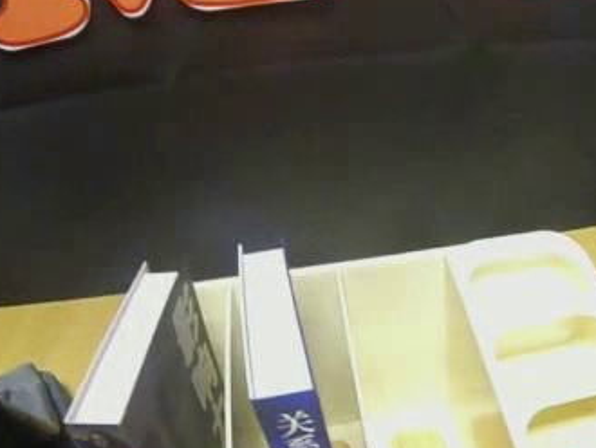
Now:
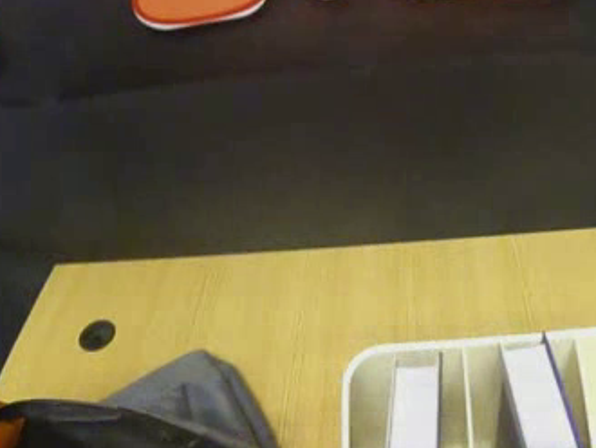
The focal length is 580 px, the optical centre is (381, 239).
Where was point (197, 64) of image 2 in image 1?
[37, 84]
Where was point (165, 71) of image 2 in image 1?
[12, 93]
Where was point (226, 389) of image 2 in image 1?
[44, 391]
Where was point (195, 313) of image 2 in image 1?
[42, 346]
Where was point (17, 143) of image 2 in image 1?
out of view
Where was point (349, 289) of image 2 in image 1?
hidden
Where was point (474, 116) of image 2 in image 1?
[268, 126]
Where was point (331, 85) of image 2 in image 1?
[143, 102]
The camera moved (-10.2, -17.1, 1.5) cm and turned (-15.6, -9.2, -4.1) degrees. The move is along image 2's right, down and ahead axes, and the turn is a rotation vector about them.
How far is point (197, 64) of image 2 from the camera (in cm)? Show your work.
Match in image 1: (37, 84)
Lens distortion: too large to triangulate
Estimated depth ≈ 48.8 cm
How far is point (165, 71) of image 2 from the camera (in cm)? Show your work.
Match in image 1: (12, 93)
Lens distortion: too large to triangulate
Estimated depth ≈ 49.2 cm
